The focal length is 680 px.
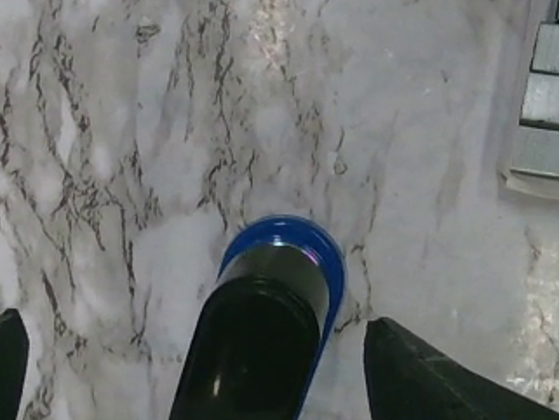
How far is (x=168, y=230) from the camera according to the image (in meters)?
0.21

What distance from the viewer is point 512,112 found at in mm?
198

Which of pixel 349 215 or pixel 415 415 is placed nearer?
pixel 415 415

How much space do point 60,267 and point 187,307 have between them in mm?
43

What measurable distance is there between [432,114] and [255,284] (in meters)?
0.09

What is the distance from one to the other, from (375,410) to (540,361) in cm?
8.3

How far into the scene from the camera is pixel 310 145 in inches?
7.99

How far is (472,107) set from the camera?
19.9 centimetres

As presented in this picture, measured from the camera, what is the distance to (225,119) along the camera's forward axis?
204 mm

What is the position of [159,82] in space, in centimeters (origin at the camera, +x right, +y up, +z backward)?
(-3.6, 3.8, -20.5)

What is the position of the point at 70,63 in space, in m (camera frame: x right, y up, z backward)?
(-0.064, 0.045, -0.206)

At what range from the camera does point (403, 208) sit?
0.663ft

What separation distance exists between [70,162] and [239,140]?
53mm

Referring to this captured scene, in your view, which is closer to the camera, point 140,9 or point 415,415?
point 415,415

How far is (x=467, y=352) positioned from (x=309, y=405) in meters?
0.05

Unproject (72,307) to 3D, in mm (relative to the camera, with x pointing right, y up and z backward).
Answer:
(-66, -31, -211)

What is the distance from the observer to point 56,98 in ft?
0.68

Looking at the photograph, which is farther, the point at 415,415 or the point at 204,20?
the point at 204,20

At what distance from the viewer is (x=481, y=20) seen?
0.20 meters

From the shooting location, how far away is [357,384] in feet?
0.68

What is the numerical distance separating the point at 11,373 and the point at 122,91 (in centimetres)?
10.1
